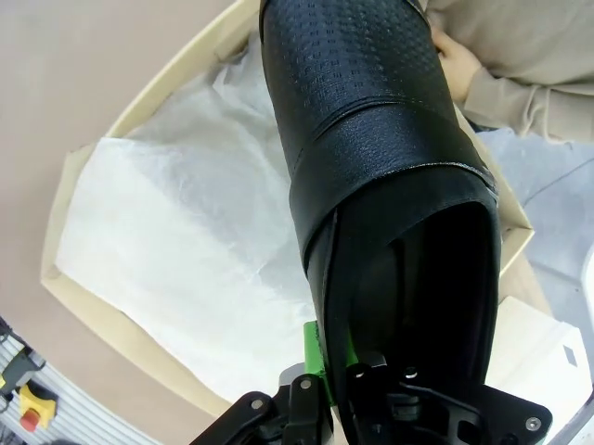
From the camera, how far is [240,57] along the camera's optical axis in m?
0.30

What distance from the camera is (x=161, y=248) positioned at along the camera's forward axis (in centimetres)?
26.7

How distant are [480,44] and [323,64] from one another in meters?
0.35

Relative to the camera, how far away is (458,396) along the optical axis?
83 mm

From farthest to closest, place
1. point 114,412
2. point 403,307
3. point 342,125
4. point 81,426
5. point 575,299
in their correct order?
point 575,299 → point 81,426 → point 114,412 → point 403,307 → point 342,125

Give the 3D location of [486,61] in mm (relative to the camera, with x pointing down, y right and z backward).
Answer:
(-212, 239, -346)

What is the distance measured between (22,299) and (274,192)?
1.273ft

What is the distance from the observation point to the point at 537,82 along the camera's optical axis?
1.015 ft

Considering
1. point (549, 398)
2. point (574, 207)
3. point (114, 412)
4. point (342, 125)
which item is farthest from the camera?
point (574, 207)

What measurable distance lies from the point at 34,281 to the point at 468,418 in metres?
0.47

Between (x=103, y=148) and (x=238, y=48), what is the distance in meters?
0.17

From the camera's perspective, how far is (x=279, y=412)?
0.10 m

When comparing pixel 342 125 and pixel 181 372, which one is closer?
pixel 342 125

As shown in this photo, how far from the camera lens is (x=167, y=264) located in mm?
278

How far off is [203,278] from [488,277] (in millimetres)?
225

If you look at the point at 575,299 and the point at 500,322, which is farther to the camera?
the point at 575,299

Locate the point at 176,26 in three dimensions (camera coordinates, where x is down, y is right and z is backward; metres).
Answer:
(-0.214, -0.129, -0.296)

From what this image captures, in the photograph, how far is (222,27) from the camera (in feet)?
0.71

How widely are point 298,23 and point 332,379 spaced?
0.422 feet

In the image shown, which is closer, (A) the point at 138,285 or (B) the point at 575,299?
(A) the point at 138,285

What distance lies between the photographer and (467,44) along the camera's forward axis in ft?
1.14

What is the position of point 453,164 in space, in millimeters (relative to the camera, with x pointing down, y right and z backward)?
(-18, 45, -89)

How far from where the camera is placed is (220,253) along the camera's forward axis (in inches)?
9.95
